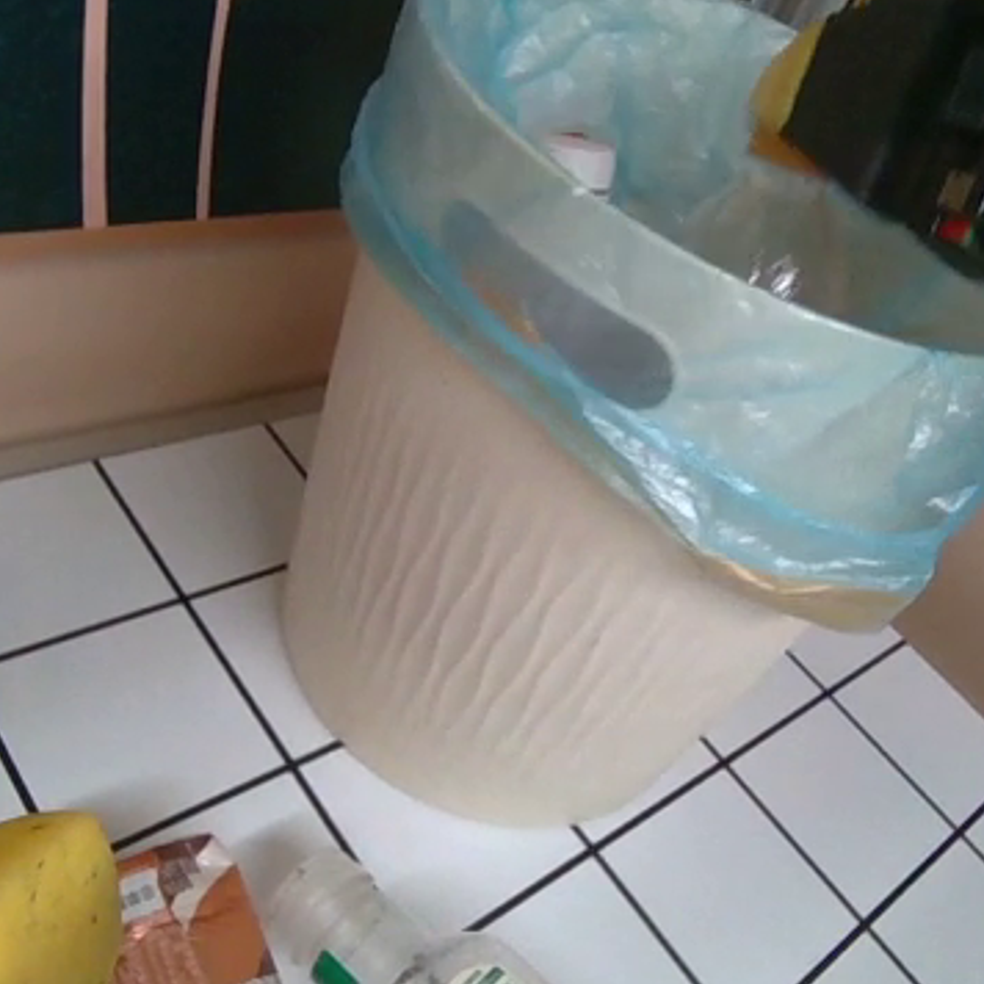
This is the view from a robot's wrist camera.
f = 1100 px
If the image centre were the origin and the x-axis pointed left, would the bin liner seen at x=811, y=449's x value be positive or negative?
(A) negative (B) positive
(A) negative
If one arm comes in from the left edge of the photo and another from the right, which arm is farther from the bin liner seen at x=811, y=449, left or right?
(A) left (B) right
(A) left
